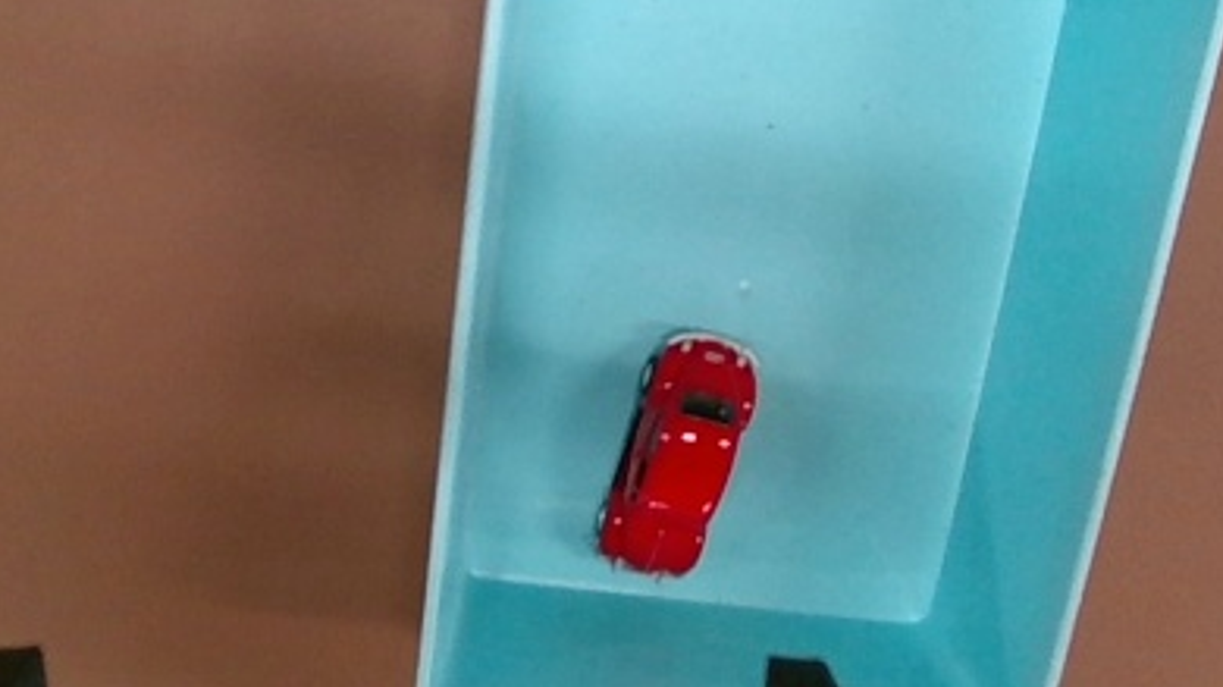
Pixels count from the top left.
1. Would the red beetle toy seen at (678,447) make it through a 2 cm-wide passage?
Nope
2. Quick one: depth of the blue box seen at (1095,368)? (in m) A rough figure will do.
Approximately 0.44 m
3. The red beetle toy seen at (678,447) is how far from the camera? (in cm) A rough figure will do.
Approximately 48 cm
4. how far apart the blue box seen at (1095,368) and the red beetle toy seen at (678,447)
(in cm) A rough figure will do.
Approximately 16 cm
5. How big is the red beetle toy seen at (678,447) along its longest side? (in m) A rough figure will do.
Approximately 0.10 m
